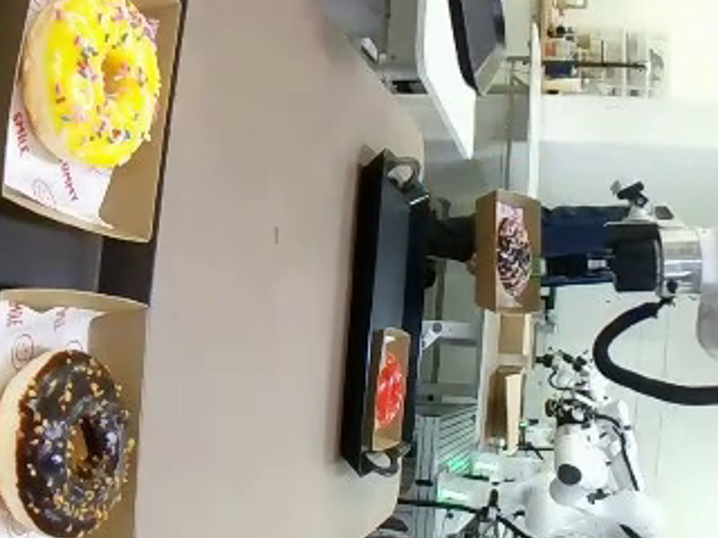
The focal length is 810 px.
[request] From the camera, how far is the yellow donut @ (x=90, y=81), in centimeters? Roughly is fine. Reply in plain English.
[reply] From the viewpoint of this photo, the yellow donut @ (x=90, y=81) is 36cm away.
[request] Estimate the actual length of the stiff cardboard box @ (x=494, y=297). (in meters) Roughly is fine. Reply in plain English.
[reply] From one end to the other, the stiff cardboard box @ (x=494, y=297) is roughly 0.15m.
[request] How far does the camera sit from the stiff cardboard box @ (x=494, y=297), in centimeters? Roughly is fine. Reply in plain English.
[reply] The estimated depth of the stiff cardboard box @ (x=494, y=297) from the camera is 95cm.
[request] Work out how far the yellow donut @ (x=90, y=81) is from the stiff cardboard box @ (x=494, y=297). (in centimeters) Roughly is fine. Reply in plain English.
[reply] The direct distance between the yellow donut @ (x=90, y=81) and the stiff cardboard box @ (x=494, y=297) works out to 66cm.
